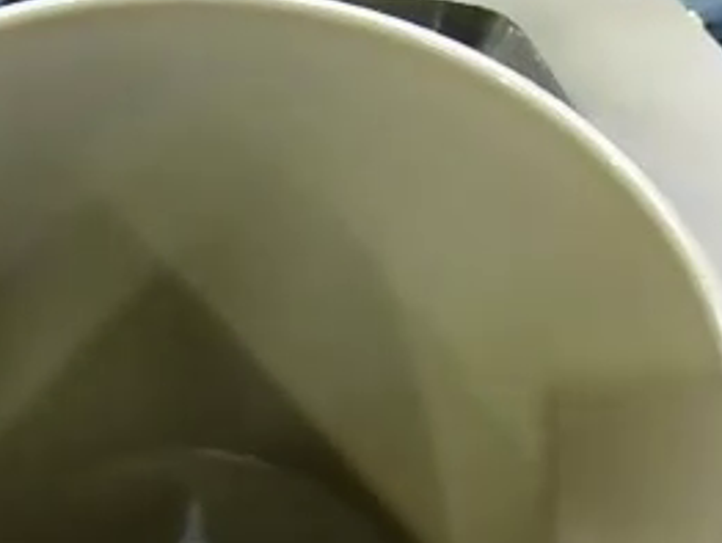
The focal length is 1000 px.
Report the depth value at the point at x=340, y=265.
[1] 0.28 metres
[2] 0.07 metres
[3] 0.14 metres
[4] 0.03 metres
[3] 0.14 metres
Along the viewing direction, how far away is the tan-brown cup at pixel x=232, y=370?
[1] 0.15 metres
[2] 0.09 metres
[1] 0.15 metres
How far off is the point at x=378, y=461 from the tan-brown cup at pixel x=232, y=370?
[1] 0.05 metres
[2] 0.04 metres
[3] 0.03 metres
[3] 0.03 metres
the camera and the point at x=177, y=147 more than 0.3 metres apart?
[1] Yes
[2] No
[2] No
Farther one, the point at x=378, y=461 or the point at x=365, y=56?
[1] the point at x=365, y=56
[2] the point at x=378, y=461
[2] the point at x=378, y=461
In terms of distance from the camera, does the point at x=241, y=117 exceed the point at x=657, y=45?
[1] Yes
[2] No
[2] No
What's the 3D distance the point at x=210, y=188 to the point at x=365, y=56? A rough figure will do.
0.03 metres
Estimate, in the real 3D scene, the distance from the point at x=340, y=265 to the point at x=177, y=147. A rough figure will do.
0.03 metres
